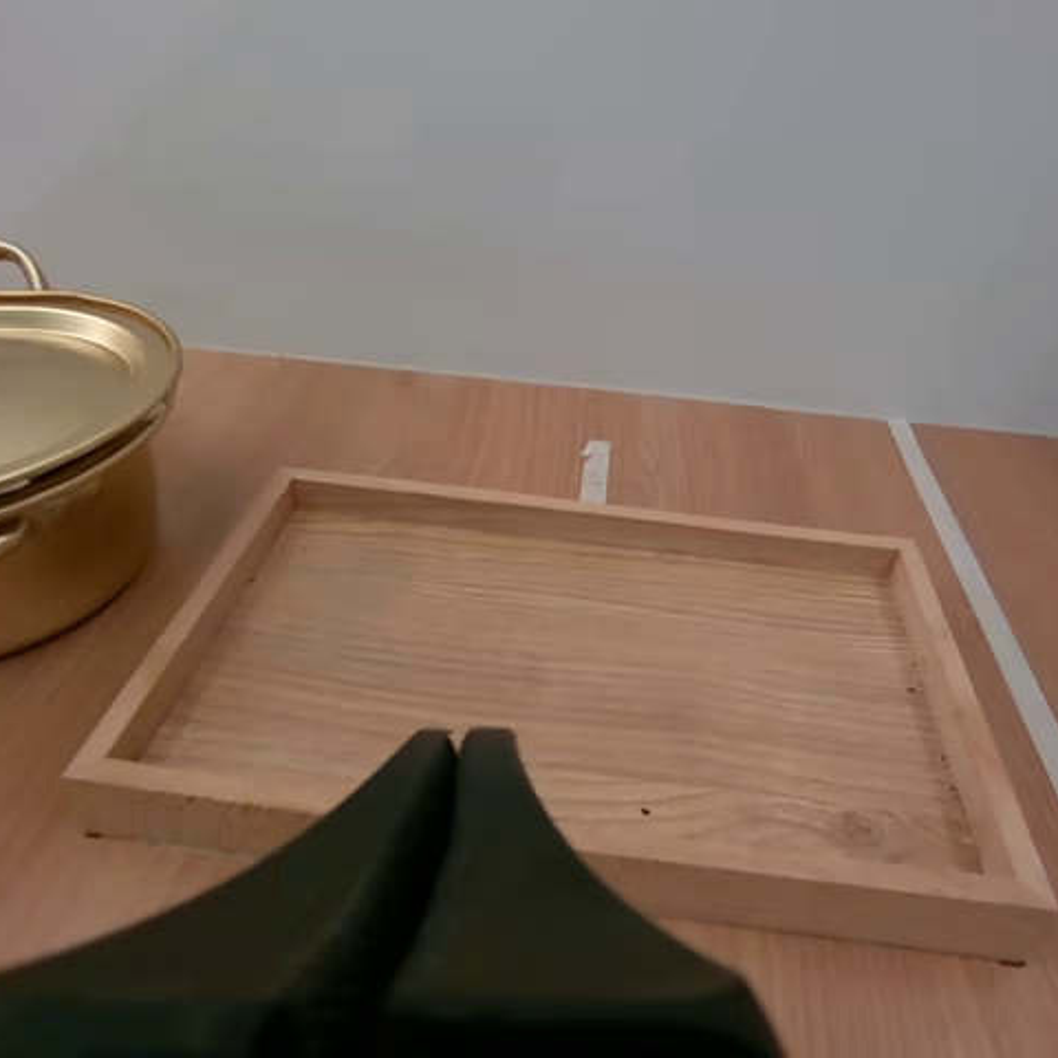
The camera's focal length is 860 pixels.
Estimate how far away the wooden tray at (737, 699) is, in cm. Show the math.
Actual size: about 26.0 cm
Edges: (150, 651), (997, 754)
Size in the image = sqrt((997 - 150)^2 + (754 - 651)^2) = 853 px
Depth = focal length * actual size / size in the image = 860 * 26.0 / 853 = 26.2 cm
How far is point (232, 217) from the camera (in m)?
0.44
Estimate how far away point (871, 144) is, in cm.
39.5
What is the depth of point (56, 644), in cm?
29.8
